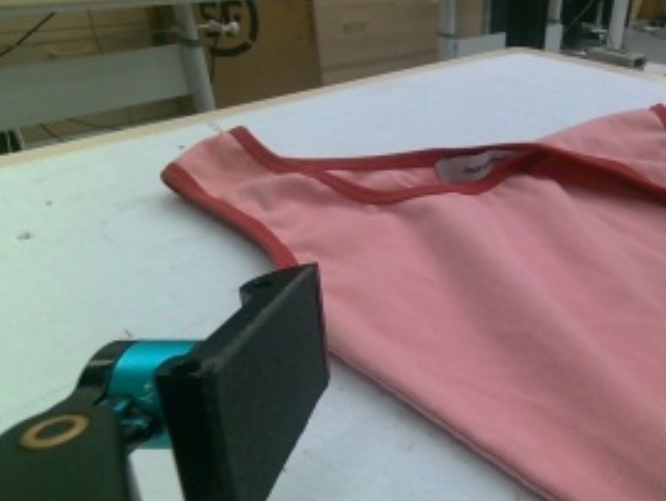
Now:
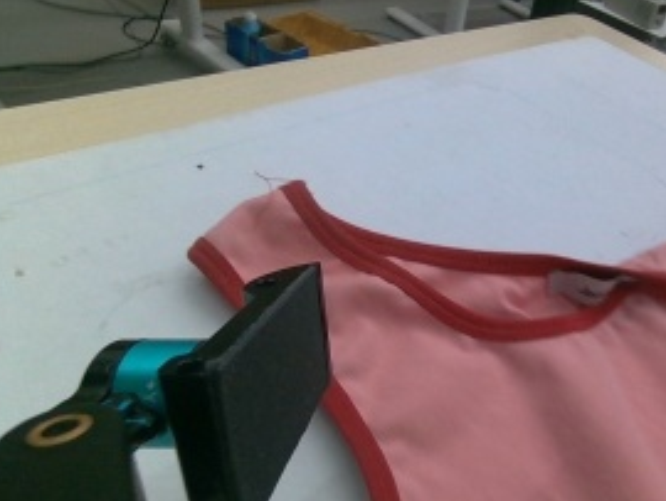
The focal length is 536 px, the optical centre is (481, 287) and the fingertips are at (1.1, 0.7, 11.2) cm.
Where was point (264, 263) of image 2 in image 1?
[220, 180]
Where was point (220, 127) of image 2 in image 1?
[199, 126]
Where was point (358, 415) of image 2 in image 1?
[280, 242]
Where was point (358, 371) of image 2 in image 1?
[284, 225]
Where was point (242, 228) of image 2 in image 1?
[201, 156]
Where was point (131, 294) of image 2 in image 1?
[125, 207]
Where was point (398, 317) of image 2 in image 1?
[317, 199]
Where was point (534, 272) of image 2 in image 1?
[423, 164]
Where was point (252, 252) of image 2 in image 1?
[210, 173]
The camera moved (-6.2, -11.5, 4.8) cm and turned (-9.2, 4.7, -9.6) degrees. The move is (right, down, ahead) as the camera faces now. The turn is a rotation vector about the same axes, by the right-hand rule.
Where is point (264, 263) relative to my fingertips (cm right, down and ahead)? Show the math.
Same point in image 1: (220, 180)
Lens distortion: small
Corrected for the turn = (220, 180) rotated by (9.2, -4.7, 9.6) degrees = (179, 28)
Parallax in y = 28 − 263 = -235 px
Pixels from centre = 28 − 287 = -259 px
Depth = (focal length × move down − pixels from centre × move ahead) / parallax = (536 × (-11.5) − (-259) × 4.8) / (-235) = (-6164 − (-1243.2)) / (-235) = -4920.8 / (-235) = 20.9 cm
Right of the camera = (x − centre x) × depth / focal length = (264 − 481) × 20.9 / 536 = -8.5 cm
Down from the camera = (y − centre y) × depth / focal length = (263 − 287) × 20.9 / 536 = -0.9 cm
From the fingertips = (right, down, depth) − fingertips = (-8.5, -0.9, 20.9) − (1.1, 0.7, 11.2) = (-9.6, -1.6, 9.7) cm
Between the fingers? no
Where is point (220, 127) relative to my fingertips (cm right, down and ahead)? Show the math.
Same point in image 1: (199, 126)
Lens distortion: small
Corrected for the turn = (199, 126) rotated by (9.2, -4.7, 9.6) degrees = (159, -40)
Parallax in y = -40 − 127 = -167 px
Pixels from centre = -40 − 287 = -327 px
Depth = (focal length × move down − pixels from centre × move ahead) / parallax = (536 × (-11.5) − (-327) × 4.8) / (-167) = (-6164 − (-1569.6)) / (-167) = -4594.4 / (-167) = 27.5 cm
Right of the camera = (x − centre x) × depth / focal length = (220 − 481) × 27.5 / 536 = -13.4 cm
Down from the camera = (y − centre y) × depth / focal length = (127 − 287) × 27.5 / 536 = -8.2 cm
From the fingertips = (right, down, depth) − fingertips = (-13.4, -8.2, 27.5) − (1.1, 0.7, 11.2) = (-14.5, -8.9, 16.3) cm
Between the fingers? no
